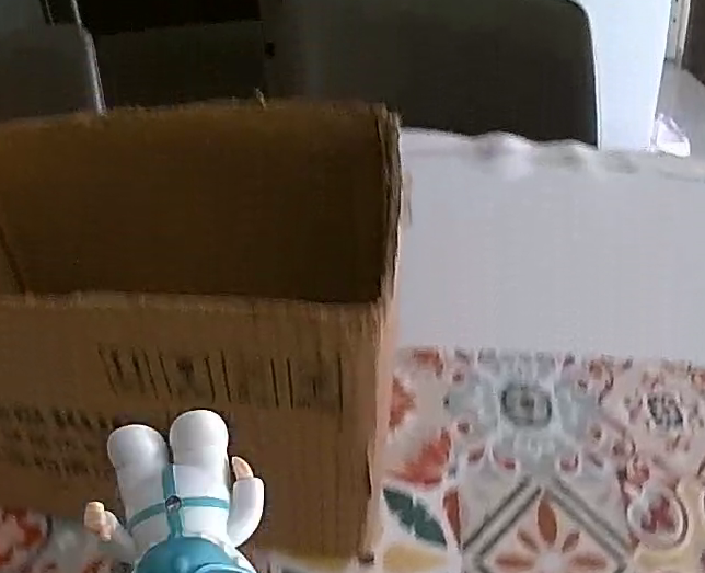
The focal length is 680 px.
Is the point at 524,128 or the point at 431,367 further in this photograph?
the point at 524,128

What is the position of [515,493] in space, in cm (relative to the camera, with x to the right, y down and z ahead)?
(8.4, 9.8, 32.1)

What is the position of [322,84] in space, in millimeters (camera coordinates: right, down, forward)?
(-26, -235, 765)

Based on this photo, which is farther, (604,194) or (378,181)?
(604,194)

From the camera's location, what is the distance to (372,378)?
20.9 cm

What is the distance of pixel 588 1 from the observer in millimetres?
1311

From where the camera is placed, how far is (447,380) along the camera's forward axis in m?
0.381

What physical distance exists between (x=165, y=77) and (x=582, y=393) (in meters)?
2.593

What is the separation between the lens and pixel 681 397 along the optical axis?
0.378 m

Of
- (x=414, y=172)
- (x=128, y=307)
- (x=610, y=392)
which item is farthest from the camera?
(x=414, y=172)

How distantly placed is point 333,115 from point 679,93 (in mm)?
3189

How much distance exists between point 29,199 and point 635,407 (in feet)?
1.193

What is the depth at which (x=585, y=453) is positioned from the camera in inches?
13.46

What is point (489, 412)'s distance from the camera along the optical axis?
1.189ft

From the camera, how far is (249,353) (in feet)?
0.677

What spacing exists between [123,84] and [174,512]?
2795mm

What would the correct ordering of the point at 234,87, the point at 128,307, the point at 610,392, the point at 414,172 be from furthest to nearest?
1. the point at 234,87
2. the point at 414,172
3. the point at 610,392
4. the point at 128,307

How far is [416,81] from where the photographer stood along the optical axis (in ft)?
2.482

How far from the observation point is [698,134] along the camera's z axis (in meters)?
2.558

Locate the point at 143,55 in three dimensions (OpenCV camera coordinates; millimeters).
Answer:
(-885, -1099, 2889)

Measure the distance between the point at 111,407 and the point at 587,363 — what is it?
28.5cm

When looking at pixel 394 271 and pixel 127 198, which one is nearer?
pixel 394 271

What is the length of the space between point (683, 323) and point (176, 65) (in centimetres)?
268.8
